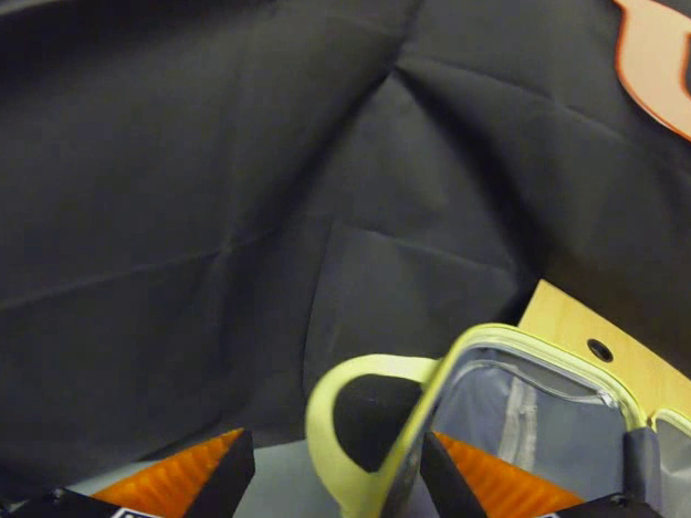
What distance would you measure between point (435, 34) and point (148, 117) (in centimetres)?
48.1

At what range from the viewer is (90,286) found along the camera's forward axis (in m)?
0.395

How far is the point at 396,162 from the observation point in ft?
1.972

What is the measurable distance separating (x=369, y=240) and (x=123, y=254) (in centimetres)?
42.7

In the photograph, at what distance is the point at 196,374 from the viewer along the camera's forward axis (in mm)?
617

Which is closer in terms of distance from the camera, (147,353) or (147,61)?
(147,61)

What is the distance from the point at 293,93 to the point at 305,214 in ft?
0.779

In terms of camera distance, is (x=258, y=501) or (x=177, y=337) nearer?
(x=177, y=337)

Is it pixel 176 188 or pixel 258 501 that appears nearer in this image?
pixel 176 188

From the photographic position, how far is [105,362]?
463 millimetres

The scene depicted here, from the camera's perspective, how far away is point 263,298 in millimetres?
639

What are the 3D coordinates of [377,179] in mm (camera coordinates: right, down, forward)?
(57, -162, 615)

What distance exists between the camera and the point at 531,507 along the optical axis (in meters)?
0.070

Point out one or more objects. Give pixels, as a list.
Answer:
- wooden table [674, 390]

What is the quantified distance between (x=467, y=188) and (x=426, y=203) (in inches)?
3.24

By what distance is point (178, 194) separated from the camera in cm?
43.4

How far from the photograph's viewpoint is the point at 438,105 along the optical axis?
1.825ft

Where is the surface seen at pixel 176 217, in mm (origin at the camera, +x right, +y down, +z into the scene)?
(-233, -71, 448)
